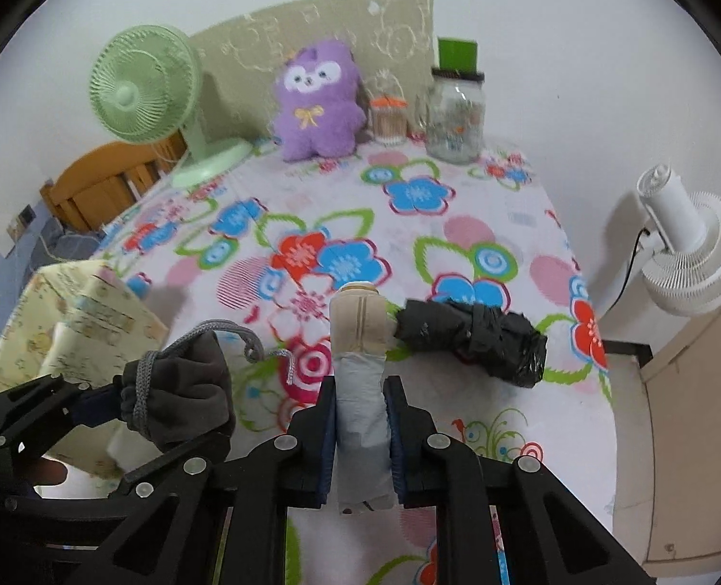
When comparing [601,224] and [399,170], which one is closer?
[399,170]

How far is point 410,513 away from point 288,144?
18.46 inches

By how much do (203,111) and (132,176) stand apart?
1.083ft

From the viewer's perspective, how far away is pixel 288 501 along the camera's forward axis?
0.202ft

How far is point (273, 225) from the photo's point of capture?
31.6cm

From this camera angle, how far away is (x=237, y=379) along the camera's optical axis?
0.653ft

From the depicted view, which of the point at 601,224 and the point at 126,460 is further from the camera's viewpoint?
the point at 601,224

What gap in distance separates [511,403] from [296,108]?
45.2 centimetres

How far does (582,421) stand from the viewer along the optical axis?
151 millimetres

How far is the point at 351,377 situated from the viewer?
4.15 inches

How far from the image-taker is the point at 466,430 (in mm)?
163

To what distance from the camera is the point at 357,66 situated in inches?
15.92

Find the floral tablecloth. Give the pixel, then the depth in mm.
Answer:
[410, 232], 286 mm

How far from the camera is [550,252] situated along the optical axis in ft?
0.84

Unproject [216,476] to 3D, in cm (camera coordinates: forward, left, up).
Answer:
(6.2, 4.0, -5.0)

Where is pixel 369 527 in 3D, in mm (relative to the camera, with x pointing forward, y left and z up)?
(129, -5, -134)

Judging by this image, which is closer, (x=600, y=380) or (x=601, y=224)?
(x=600, y=380)

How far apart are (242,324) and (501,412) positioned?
208 mm
